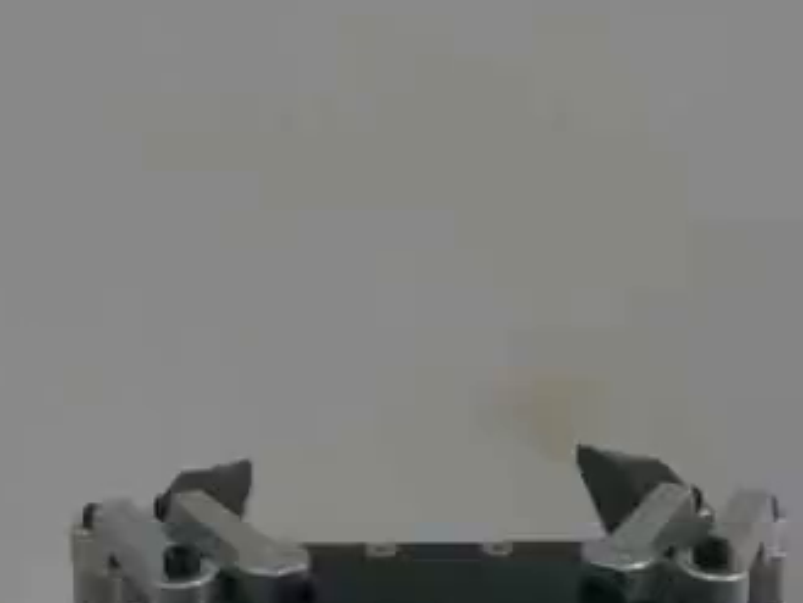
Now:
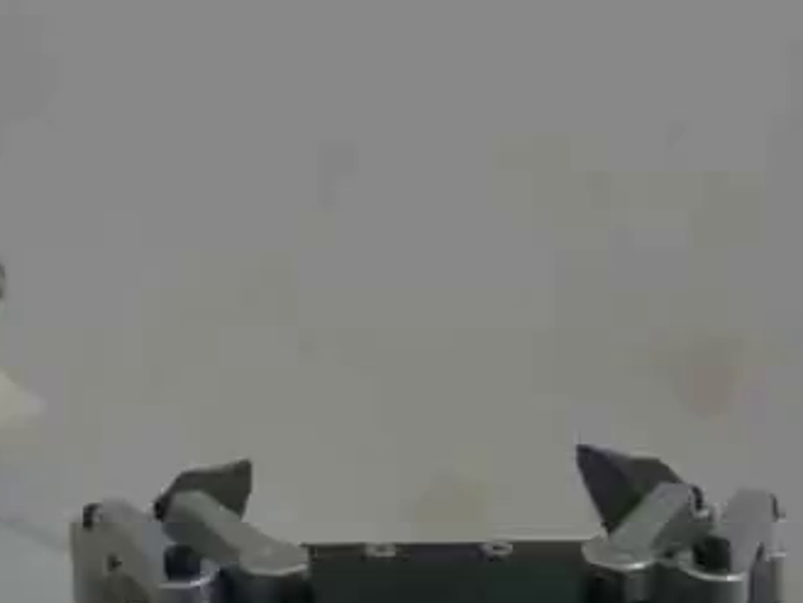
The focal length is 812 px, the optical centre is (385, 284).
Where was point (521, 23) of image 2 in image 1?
[373, 79]
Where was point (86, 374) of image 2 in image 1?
out of view
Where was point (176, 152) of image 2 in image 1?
[30, 199]
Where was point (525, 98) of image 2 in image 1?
[378, 153]
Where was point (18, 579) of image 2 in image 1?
out of view
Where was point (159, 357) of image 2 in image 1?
[8, 408]
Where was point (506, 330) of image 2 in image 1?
[360, 380]
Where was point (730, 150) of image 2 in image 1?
[574, 206]
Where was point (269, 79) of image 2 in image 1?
[125, 127]
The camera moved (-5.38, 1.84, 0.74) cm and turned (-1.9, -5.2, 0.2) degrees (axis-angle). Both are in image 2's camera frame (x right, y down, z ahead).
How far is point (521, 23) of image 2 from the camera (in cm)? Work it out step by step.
In image 1: (373, 79)
Lens distortion: small
With the camera's turn undone = (373, 79) rotated by (1.9, 5.2, -0.2) degrees = (446, 49)
Parallax in x = 446 - 521 = -75 px
Pixels from centre = 446 - 385 = 61 px
Depth = (focal length * move right - pixels from centre * move ahead) / parallax = (812 * (-5.38) - 61 * 0.74) / (-75) = (-4368.56 - 45.14) / (-75) = -4413.7 / (-75) = 58.8 cm
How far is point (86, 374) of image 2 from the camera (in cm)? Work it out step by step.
In image 1: out of view, so can't triangulate
Estimated depth ≈ 63.9 cm
